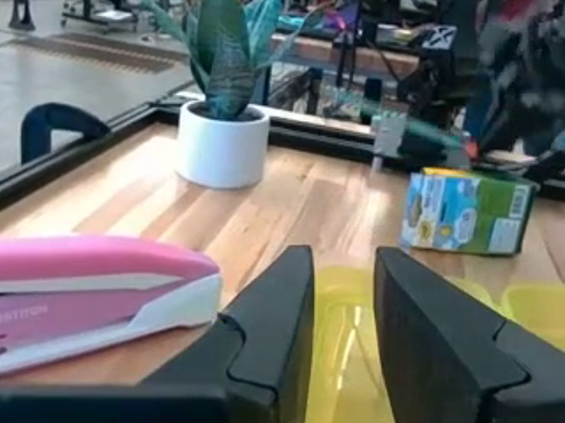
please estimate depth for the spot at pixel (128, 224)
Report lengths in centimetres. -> 52.0 cm
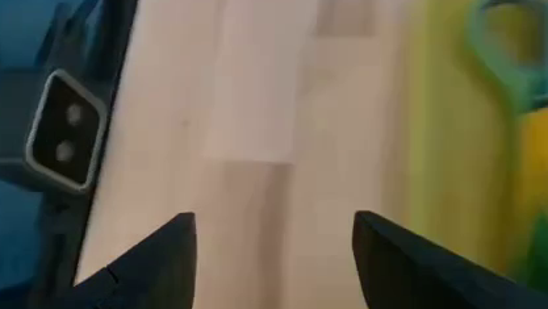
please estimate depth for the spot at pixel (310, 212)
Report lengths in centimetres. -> 19.7 cm
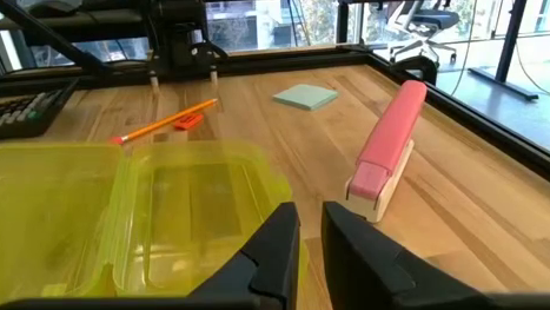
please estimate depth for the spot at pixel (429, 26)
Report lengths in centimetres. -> 344.2 cm
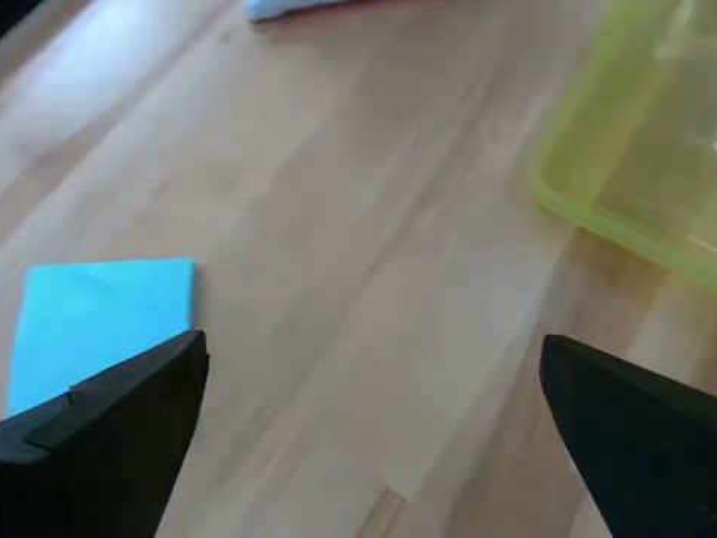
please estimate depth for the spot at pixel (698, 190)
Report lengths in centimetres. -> 23.6 cm
